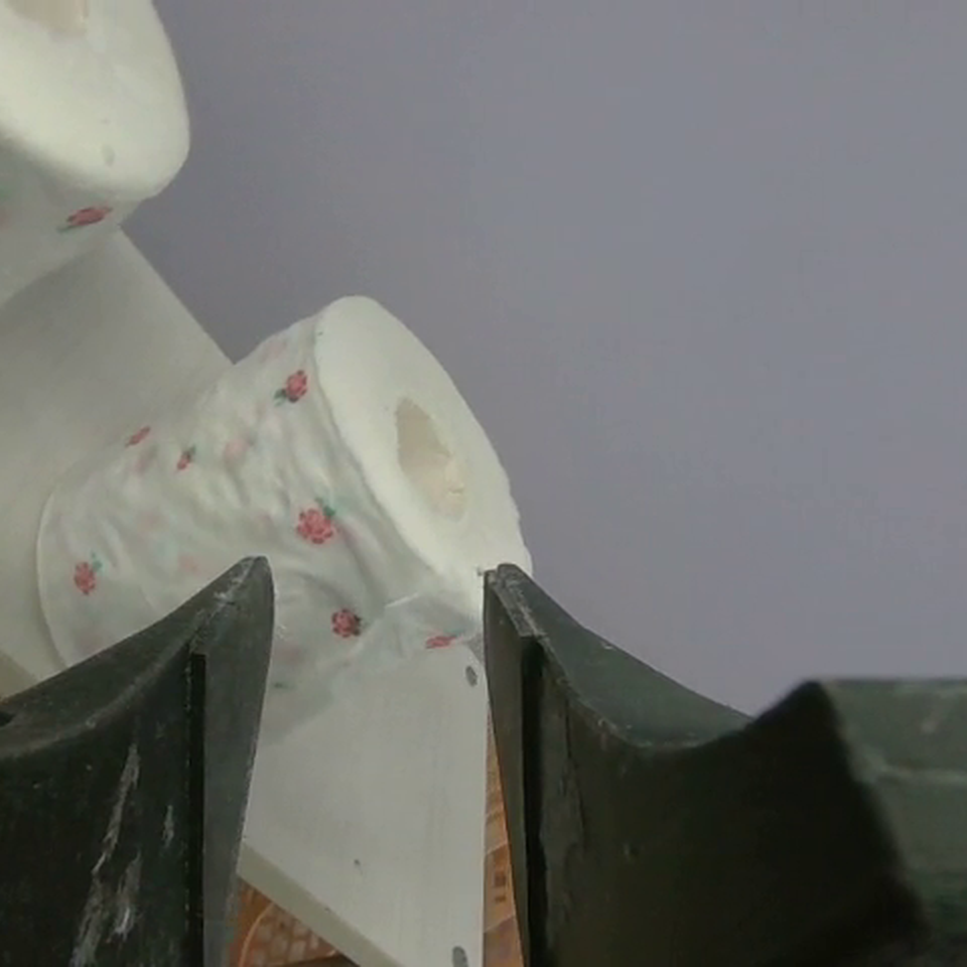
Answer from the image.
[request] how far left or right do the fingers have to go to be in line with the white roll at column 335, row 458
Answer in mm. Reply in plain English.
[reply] Best guess: 16 mm left.
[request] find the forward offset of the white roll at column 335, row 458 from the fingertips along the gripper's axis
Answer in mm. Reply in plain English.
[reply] About 47 mm.
